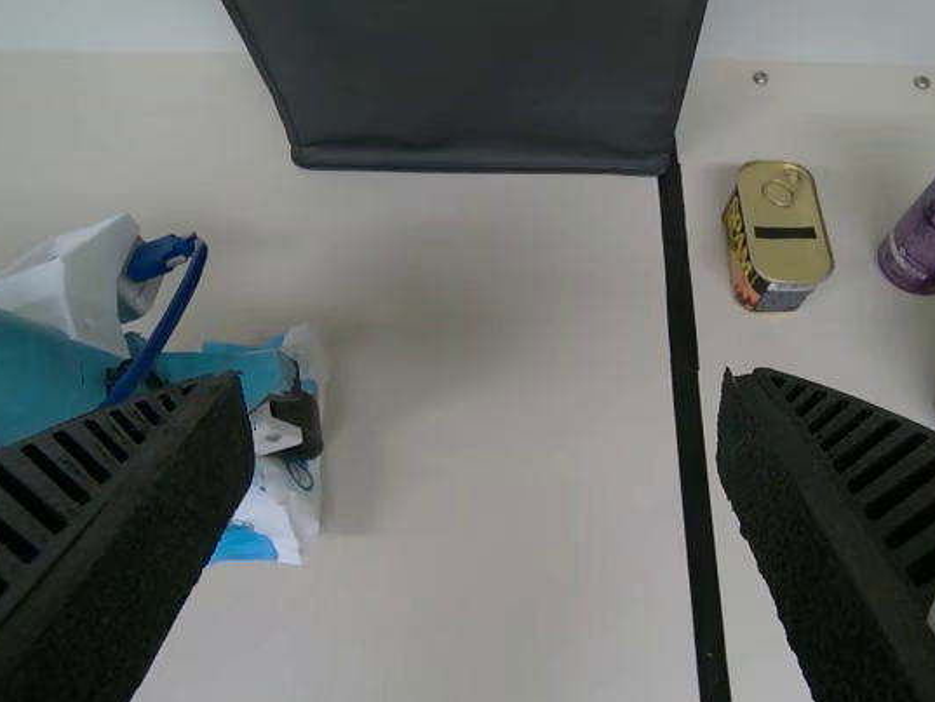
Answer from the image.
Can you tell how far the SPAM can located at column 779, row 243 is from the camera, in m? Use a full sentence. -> From the viewpoint of this photo, the SPAM can located at column 779, row 243 is 0.461 m away.
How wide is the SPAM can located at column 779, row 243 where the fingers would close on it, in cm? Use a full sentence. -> The SPAM can located at column 779, row 243 has a width of 6.5 cm.
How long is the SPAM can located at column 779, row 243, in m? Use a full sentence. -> The length of the SPAM can located at column 779, row 243 is about 0.109 m.
